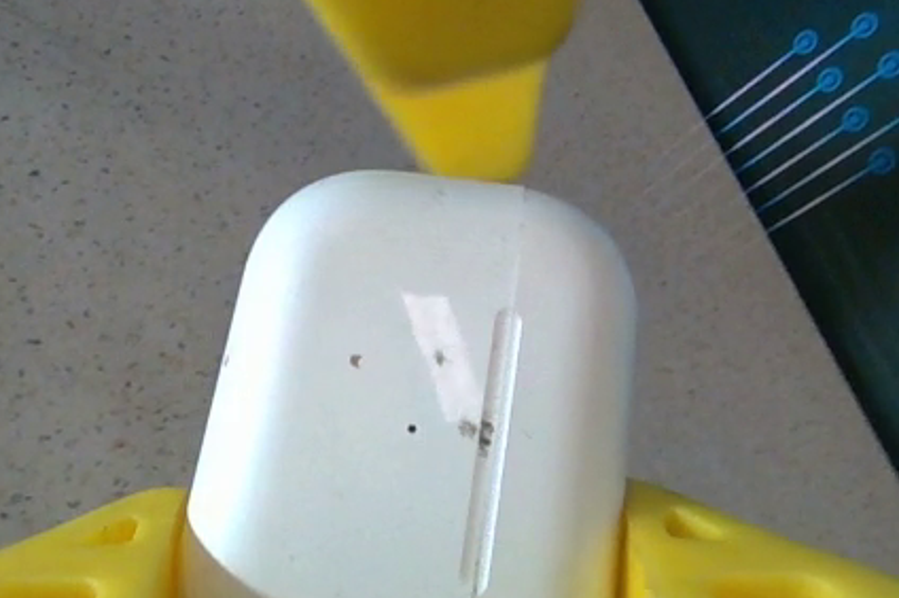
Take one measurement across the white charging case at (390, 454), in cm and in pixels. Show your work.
Actual size ≈ 4.2 cm
Edges: (206, 438), (624, 475)
Size in pixels = √((624 − 206)² + (475 − 438)²) = 420 px
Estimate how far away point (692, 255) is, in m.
0.545
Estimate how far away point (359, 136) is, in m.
0.439
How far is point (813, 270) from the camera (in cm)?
61.2
